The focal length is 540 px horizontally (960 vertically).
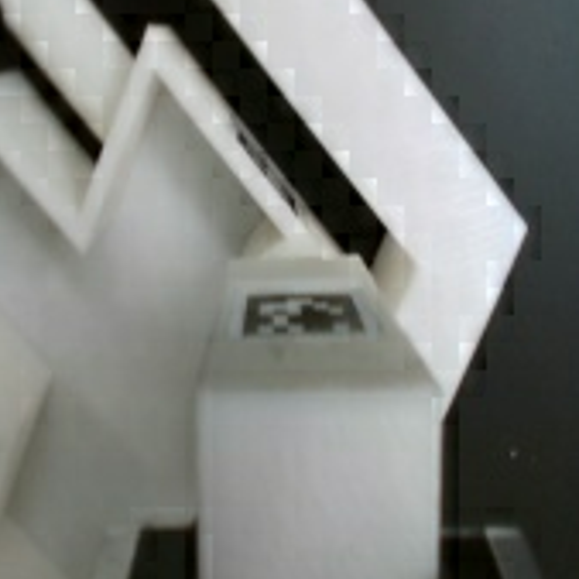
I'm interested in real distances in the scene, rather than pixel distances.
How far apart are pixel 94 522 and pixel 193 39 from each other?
0.088m

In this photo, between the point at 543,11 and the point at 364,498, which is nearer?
the point at 364,498

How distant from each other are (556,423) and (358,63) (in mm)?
99

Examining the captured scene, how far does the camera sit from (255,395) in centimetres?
6.7

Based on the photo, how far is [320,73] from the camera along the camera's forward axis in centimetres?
12.5

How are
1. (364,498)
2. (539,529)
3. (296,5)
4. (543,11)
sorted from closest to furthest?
(364,498) → (296,5) → (543,11) → (539,529)

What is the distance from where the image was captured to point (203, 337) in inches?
6.33

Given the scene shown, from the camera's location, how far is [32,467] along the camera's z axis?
16.3cm

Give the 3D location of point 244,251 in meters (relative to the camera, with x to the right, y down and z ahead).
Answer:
(-0.013, -0.006, 0.154)

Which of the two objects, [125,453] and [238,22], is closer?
[238,22]

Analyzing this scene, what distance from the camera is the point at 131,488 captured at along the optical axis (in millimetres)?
166

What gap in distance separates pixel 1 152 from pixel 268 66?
64 millimetres

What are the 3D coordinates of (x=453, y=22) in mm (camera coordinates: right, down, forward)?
(46, -42, 154)

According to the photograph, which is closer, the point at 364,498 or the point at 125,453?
the point at 364,498

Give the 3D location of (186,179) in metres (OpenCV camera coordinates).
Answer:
(-0.029, -0.018, 0.154)

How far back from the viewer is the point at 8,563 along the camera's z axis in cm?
15.7

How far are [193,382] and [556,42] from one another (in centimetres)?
11.9

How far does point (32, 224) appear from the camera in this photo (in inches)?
6.03

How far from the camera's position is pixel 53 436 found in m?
0.162

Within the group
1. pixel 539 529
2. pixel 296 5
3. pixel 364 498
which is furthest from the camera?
pixel 539 529

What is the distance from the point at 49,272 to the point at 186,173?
0.142 feet

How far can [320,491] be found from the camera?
0.226 ft
